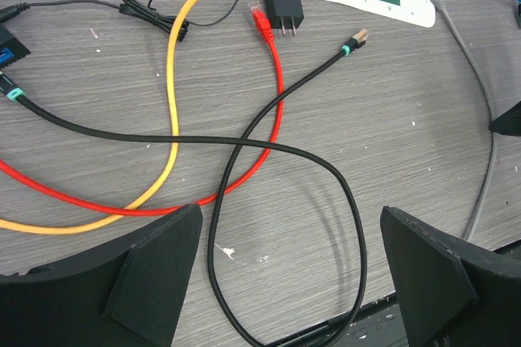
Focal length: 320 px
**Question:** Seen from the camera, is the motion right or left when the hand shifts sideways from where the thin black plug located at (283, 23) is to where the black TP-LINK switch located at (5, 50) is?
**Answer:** Left.

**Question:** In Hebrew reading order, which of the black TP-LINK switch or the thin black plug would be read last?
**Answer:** The black TP-LINK switch.

